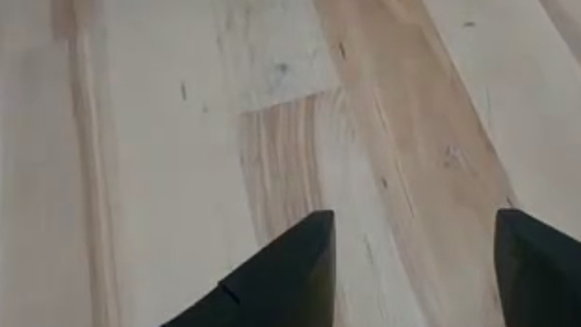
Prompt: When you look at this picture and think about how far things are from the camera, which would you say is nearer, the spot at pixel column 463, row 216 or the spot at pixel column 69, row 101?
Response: the spot at pixel column 463, row 216

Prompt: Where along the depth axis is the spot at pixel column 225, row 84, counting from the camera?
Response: 0.236 m

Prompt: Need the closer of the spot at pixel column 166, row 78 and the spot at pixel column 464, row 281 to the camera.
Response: the spot at pixel column 464, row 281

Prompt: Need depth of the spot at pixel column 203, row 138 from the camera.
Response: 0.226 m

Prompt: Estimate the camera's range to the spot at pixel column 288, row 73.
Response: 0.233 m

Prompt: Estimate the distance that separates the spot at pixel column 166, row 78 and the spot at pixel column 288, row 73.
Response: 0.049 m

